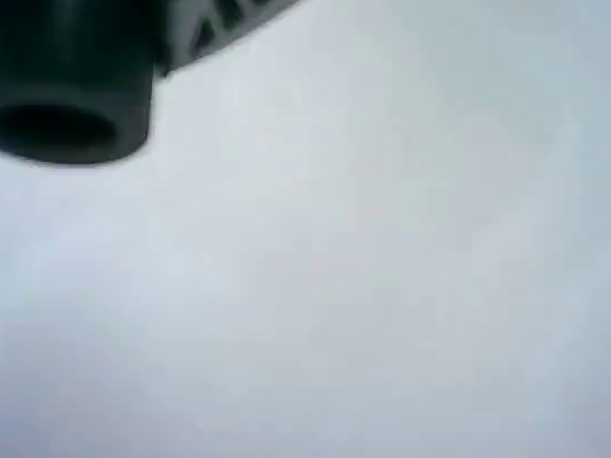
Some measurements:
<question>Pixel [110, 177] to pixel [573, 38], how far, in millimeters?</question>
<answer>164 millimeters</answer>
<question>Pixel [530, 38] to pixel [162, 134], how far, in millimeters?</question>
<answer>127 millimeters</answer>
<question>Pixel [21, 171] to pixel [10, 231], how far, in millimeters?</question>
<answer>25 millimeters</answer>
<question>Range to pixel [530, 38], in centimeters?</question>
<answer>16.6 centimeters</answer>
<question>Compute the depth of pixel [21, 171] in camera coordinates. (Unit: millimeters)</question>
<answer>177 millimeters</answer>
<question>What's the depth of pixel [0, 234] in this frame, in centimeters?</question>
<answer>18.7 centimeters</answer>
